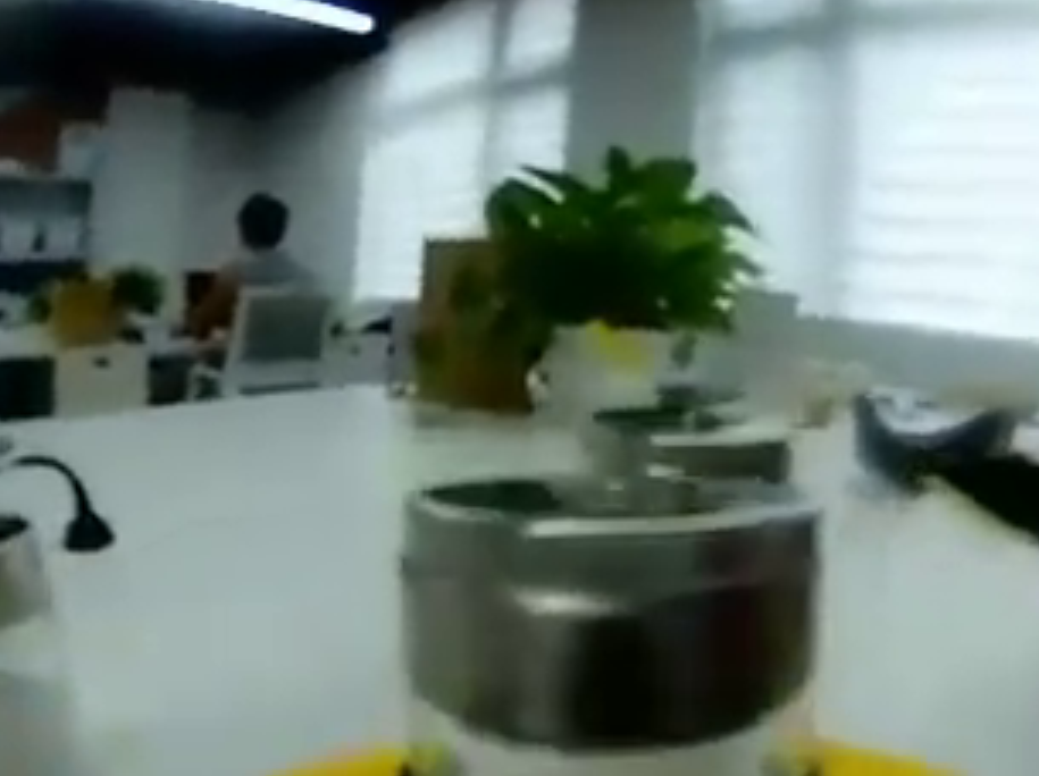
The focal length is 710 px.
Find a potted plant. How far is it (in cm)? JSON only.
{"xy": [618, 263], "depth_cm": 84.8}
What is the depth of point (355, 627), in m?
0.315
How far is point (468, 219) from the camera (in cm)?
340.5
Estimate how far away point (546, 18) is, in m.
2.979
